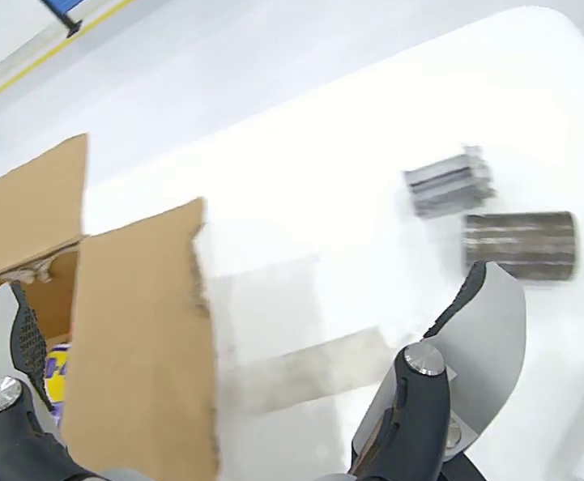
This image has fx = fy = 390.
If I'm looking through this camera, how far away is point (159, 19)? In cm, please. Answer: 224.6 cm
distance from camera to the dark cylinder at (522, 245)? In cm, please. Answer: 29.9 cm
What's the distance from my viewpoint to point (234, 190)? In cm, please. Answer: 49.3 cm
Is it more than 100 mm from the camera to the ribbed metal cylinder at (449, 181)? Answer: Yes
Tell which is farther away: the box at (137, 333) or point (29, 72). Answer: Point (29, 72)
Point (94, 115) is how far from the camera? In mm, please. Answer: 2099 mm
